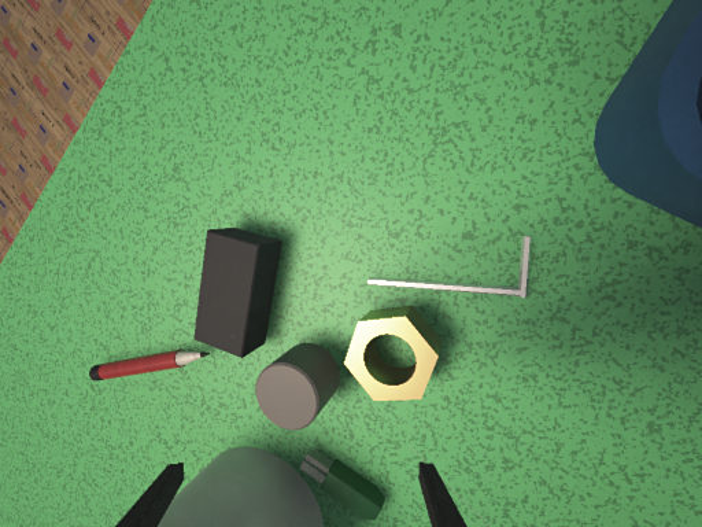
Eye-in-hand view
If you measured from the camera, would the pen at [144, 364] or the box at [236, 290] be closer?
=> box
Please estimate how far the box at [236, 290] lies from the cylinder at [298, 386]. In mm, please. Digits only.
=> 56
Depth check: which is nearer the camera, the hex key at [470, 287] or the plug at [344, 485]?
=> hex key
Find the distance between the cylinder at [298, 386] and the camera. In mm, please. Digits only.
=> 176
